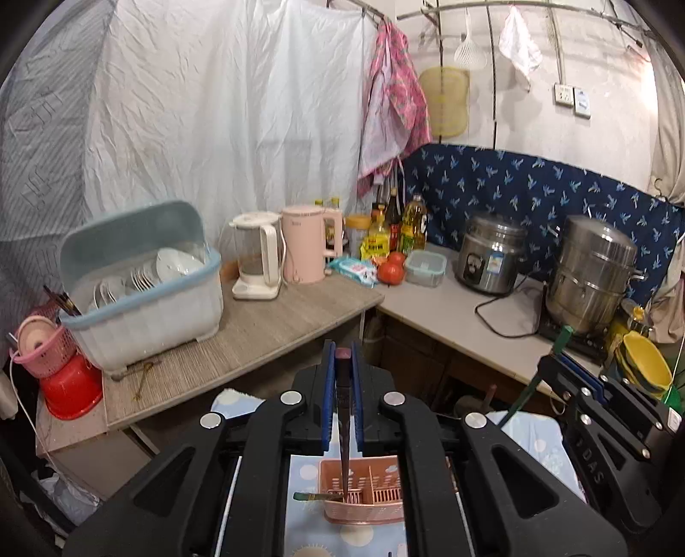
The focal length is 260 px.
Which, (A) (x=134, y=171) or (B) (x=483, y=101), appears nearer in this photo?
(A) (x=134, y=171)

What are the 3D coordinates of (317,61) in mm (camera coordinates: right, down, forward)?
(-98, -829, 753)

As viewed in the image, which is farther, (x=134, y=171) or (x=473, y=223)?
(x=473, y=223)

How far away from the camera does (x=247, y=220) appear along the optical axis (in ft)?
2.309

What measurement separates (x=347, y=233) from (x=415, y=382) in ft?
2.131

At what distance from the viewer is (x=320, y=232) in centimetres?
80.3

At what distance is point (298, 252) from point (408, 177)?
78.6 cm

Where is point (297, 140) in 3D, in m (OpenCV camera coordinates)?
(-0.166, -0.498, 0.853)

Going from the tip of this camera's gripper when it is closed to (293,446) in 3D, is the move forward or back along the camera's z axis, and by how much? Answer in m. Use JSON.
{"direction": "back", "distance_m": 0.069}

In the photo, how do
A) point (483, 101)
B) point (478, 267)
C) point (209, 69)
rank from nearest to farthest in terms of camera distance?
point (209, 69), point (478, 267), point (483, 101)

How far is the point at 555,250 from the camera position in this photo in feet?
2.769

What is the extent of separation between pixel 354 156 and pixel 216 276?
0.801m

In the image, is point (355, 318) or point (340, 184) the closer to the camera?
point (355, 318)

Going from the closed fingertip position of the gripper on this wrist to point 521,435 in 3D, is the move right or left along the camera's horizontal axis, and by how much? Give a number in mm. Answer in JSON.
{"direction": "right", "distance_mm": 358}

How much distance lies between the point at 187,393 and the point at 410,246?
3.108 feet

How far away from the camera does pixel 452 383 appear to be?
0.886m

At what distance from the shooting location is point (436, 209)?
123.2cm

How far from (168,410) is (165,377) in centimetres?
8.6

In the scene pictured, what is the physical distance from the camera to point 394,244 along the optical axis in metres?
1.097

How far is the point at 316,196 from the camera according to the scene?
1.010m

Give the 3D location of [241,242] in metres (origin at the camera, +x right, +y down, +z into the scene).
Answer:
(-0.342, -0.120, 0.839)

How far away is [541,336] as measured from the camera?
0.636 m

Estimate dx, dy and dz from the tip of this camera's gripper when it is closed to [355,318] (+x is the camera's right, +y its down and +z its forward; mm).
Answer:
(42, 96, 731)

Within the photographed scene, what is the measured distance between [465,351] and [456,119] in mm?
1073

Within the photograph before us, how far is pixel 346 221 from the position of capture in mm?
1032

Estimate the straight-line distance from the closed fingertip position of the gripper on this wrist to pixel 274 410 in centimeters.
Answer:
6.6

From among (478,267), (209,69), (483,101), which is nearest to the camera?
(209,69)
